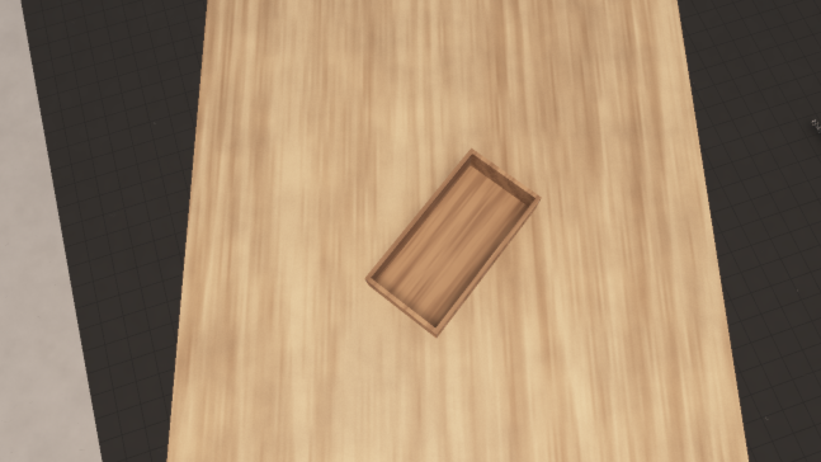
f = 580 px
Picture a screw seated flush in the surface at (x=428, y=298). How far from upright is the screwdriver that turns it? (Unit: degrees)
0

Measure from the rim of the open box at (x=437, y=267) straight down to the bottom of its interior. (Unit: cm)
2.0

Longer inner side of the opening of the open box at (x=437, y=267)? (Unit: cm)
10.1

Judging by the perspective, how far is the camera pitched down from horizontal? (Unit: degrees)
74

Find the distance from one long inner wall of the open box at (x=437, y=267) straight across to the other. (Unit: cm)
4.9

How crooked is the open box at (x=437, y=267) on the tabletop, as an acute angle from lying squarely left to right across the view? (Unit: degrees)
52

